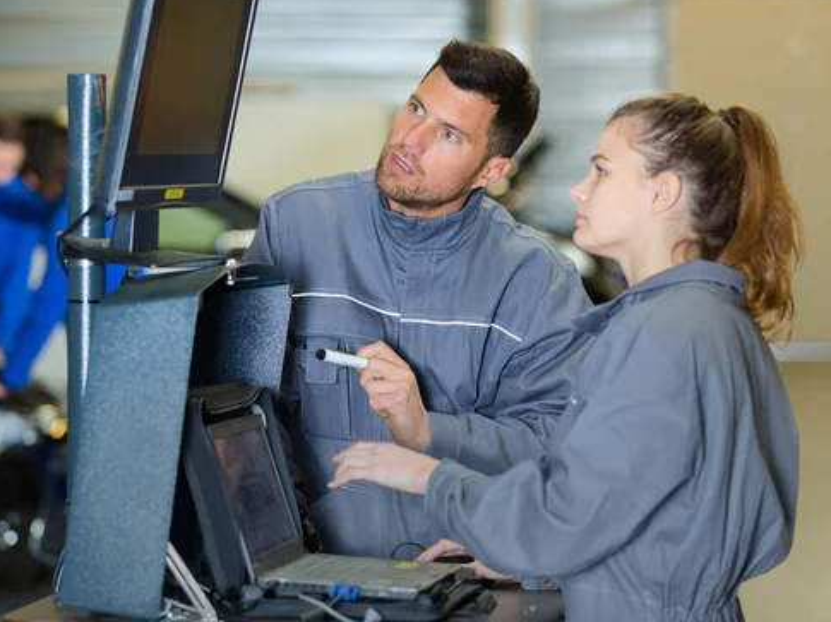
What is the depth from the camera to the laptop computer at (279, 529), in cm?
210.9
